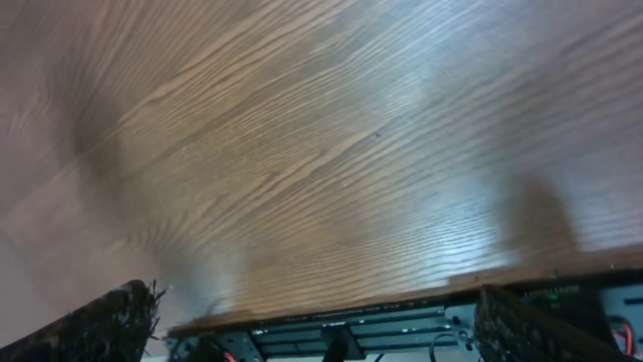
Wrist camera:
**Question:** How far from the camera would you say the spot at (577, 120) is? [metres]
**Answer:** 0.26 metres

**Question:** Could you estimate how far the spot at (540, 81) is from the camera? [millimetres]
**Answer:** 260 millimetres

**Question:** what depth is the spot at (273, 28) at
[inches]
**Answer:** 13 inches

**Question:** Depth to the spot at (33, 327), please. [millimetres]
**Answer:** 903 millimetres

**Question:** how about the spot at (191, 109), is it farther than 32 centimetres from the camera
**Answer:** yes

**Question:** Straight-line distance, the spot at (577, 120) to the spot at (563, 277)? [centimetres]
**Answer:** 14 centimetres

